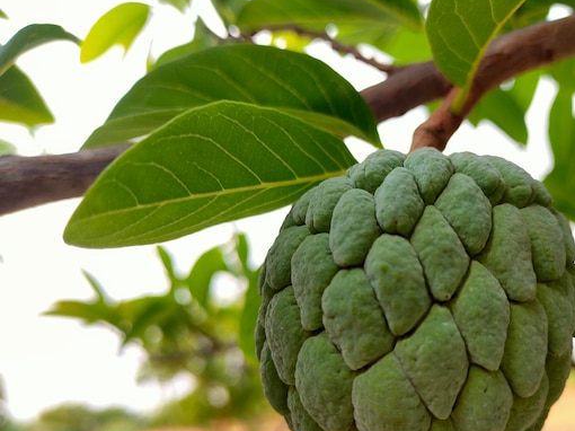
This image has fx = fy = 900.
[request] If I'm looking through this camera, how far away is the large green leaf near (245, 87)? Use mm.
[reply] ~244 millimetres
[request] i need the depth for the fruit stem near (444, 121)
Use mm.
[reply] ~247 millimetres
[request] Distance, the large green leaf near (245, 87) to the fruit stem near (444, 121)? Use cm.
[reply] ~5.5 centimetres
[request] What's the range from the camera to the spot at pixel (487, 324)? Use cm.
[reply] ~19.3 centimetres
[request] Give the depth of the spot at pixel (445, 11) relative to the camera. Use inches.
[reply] ~8.7 inches
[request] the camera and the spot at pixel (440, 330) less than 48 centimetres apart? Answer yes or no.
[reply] Yes
